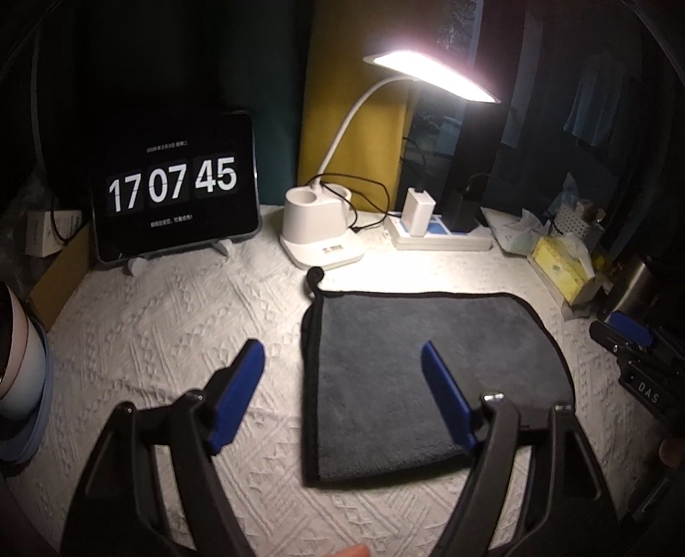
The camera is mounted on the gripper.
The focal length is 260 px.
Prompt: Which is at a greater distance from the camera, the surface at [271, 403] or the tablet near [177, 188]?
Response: Looks like the tablet near [177, 188].

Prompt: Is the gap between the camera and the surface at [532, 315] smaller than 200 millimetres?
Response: No.

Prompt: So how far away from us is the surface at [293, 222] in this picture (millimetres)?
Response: About 327 millimetres.

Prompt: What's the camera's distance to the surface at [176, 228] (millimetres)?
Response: Looks like 297 millimetres.

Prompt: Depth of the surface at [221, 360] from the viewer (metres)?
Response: Its depth is about 0.217 metres.

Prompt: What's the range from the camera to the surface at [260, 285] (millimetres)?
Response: Depth: 293 millimetres.

